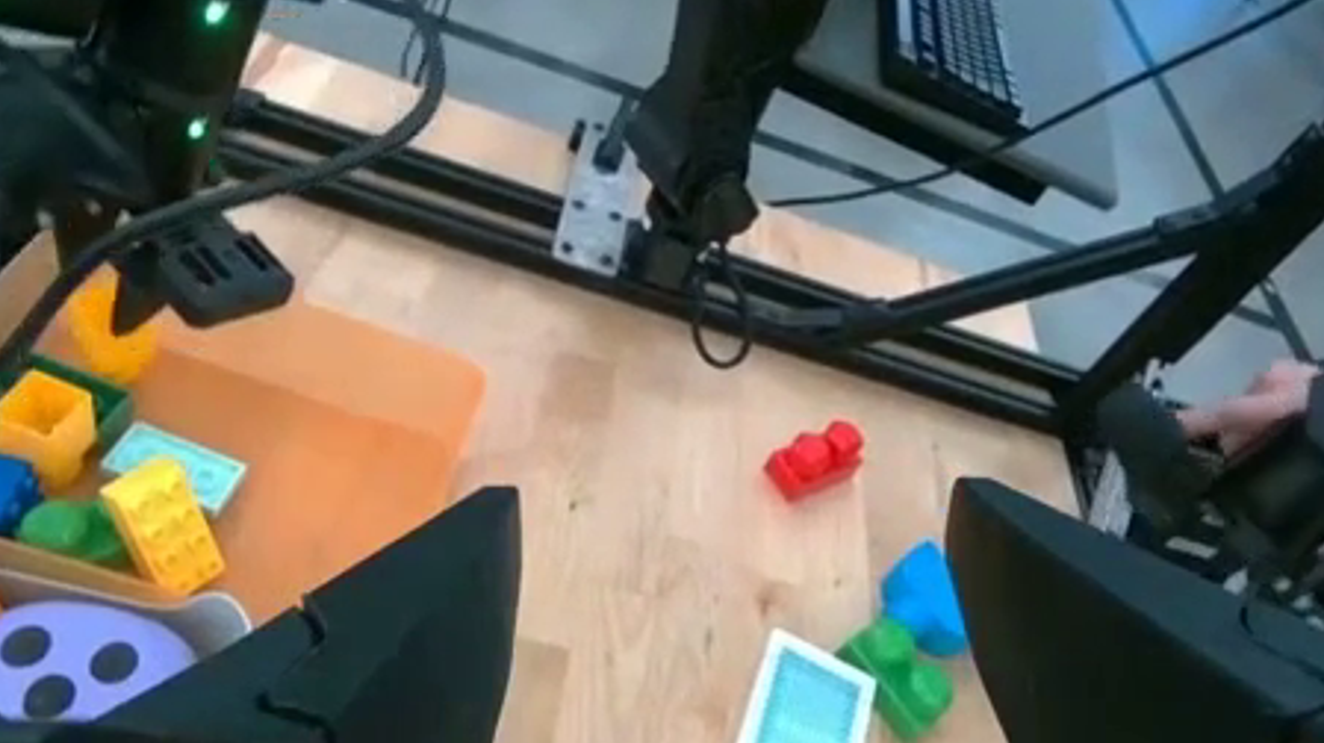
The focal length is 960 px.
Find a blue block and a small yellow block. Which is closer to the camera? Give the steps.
Blue block: pixel (918, 585), depth ≈ 58.5 cm
Small yellow block: pixel (39, 420), depth ≈ 46.6 cm
Depths: 46.6 < 58.5
Answer: small yellow block
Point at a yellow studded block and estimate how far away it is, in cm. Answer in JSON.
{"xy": [151, 508], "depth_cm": 44.1}
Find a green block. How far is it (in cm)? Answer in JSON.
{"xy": [880, 650], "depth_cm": 54.7}
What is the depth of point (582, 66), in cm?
254.0
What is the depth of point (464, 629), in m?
0.08
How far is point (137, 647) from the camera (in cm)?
37.1
